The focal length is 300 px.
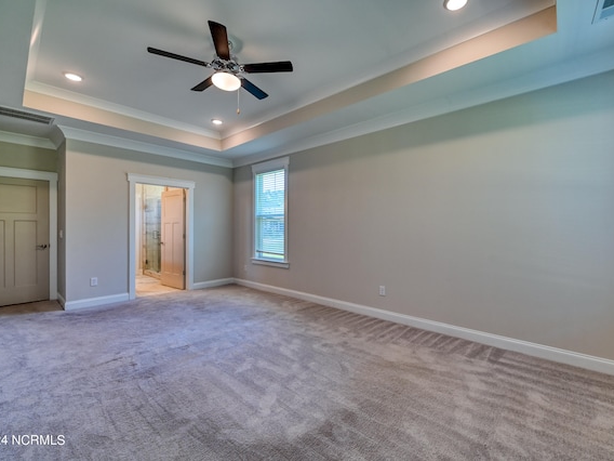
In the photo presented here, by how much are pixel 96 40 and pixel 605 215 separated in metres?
4.80

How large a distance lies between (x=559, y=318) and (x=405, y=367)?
1499 mm

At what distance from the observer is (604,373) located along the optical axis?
2.44 m

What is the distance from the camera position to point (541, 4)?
7.29 feet

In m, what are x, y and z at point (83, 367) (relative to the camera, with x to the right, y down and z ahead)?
(-1.93, 1.18, 2.63)

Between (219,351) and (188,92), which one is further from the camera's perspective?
(188,92)

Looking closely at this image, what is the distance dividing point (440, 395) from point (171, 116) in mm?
4983

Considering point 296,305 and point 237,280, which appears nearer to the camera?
point 296,305

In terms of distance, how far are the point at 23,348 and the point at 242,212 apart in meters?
3.87

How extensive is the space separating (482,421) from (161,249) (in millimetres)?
6559

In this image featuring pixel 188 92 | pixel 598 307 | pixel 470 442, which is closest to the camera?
pixel 470 442

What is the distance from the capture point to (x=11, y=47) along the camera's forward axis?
8.24 feet

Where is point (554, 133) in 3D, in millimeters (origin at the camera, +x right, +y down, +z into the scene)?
(2293, -898, 2706)

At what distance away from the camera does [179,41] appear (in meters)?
2.83

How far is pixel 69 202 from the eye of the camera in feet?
14.8

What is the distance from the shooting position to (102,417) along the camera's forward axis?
1.95 meters

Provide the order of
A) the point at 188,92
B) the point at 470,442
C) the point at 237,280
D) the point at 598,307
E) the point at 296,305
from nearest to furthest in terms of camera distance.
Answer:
the point at 470,442 < the point at 598,307 < the point at 188,92 < the point at 296,305 < the point at 237,280

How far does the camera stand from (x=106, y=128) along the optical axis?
4398 mm

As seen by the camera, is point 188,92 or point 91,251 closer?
point 188,92

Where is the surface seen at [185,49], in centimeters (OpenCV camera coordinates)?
(-119, -177, 295)

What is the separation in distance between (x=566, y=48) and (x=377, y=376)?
311 centimetres

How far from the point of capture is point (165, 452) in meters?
1.63

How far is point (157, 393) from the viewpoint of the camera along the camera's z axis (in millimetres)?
2231
